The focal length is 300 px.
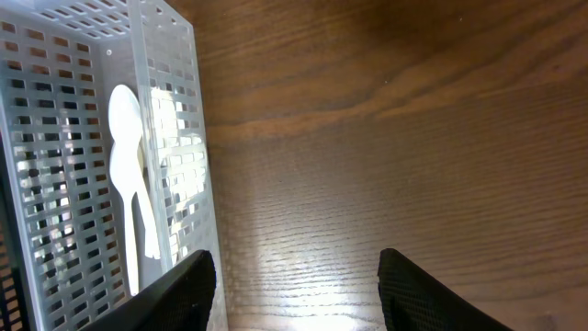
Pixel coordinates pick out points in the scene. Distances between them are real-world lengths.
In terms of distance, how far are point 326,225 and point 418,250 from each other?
0.261 ft

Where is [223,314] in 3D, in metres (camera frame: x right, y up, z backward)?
(-0.067, -0.149, -0.295)

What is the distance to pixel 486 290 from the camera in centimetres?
24.3

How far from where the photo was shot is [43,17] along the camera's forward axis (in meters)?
0.24

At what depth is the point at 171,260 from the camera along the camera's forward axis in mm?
207

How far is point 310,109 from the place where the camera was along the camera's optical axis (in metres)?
0.26

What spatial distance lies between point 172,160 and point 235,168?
6.5cm

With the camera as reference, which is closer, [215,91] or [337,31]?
[337,31]

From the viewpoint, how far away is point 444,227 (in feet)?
0.80

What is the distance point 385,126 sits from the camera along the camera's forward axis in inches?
9.65

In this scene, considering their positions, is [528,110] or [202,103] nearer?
[528,110]

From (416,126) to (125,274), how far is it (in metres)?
0.32

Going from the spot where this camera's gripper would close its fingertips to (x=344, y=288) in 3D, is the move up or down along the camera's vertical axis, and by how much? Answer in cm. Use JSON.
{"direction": "down", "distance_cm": 7.7}

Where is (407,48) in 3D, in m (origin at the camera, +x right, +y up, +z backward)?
(0.092, 0.092, -0.235)

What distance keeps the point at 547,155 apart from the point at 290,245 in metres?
0.22

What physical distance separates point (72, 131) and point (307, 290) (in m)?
0.27

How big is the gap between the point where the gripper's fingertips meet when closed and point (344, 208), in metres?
0.17

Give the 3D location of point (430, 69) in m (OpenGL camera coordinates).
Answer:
(0.109, 0.075, -0.233)

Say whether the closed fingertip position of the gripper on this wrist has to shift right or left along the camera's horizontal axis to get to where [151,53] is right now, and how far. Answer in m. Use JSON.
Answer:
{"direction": "left", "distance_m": 0.100}

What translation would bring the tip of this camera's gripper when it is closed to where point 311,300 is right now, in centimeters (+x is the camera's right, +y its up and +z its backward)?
(1.9, -9.1, -18.1)

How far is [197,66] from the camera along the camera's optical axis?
0.894ft

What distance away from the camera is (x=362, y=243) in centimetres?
26.0

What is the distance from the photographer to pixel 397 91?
0.24 metres

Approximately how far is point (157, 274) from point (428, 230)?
0.869 ft

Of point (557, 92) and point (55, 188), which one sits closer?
point (557, 92)
